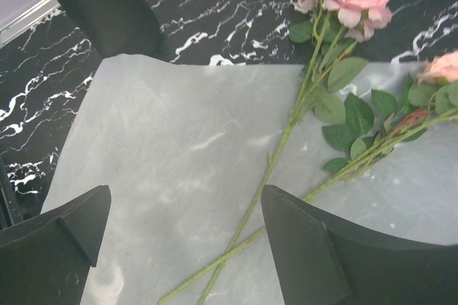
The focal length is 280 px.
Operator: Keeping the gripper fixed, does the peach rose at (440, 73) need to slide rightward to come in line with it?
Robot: No
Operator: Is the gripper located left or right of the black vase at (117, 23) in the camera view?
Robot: right
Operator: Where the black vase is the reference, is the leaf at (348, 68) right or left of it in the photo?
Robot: right
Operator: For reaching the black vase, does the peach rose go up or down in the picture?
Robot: up
